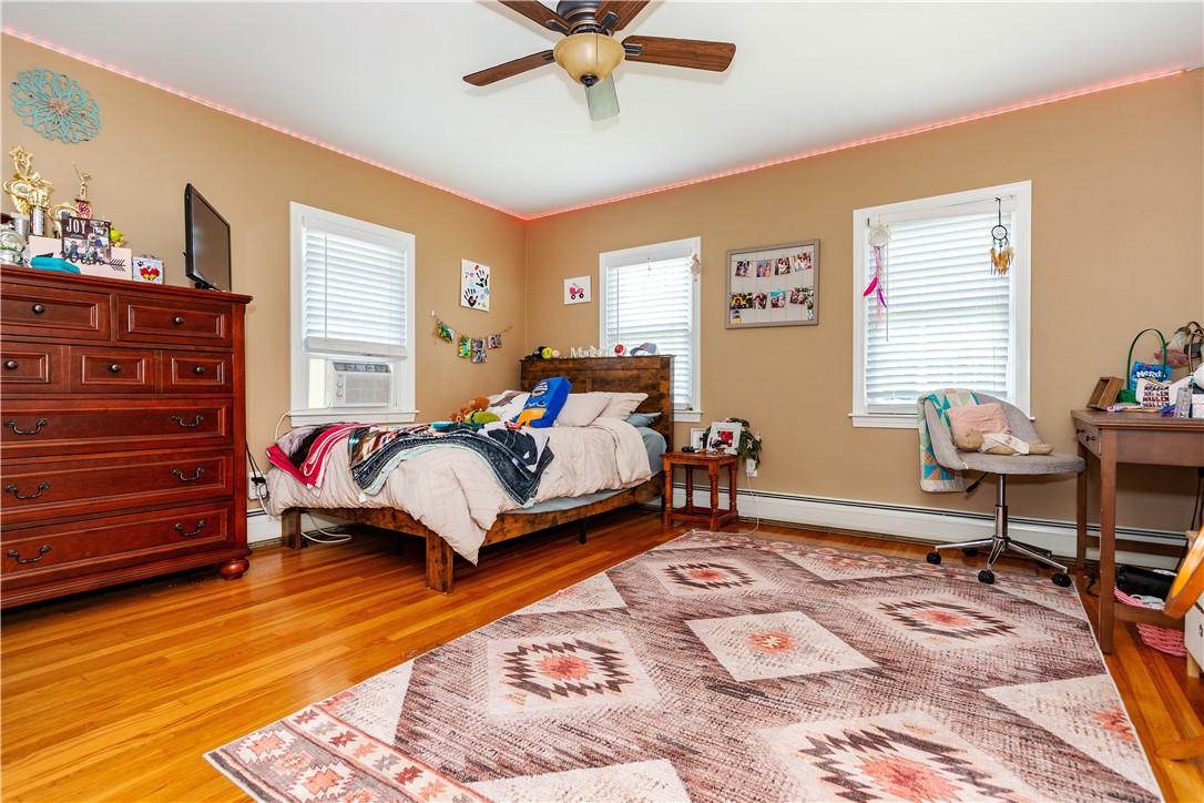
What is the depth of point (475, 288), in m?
4.45
